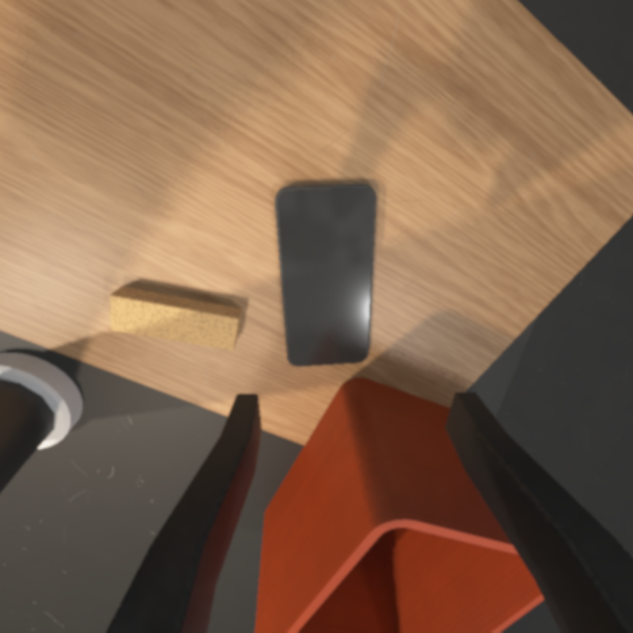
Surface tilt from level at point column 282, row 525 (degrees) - 90 degrees
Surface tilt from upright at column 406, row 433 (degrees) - 0 degrees
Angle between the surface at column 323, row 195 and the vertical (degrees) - 89 degrees
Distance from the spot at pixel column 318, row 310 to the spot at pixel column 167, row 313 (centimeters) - 11 cm
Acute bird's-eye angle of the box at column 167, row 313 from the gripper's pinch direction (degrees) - 13 degrees
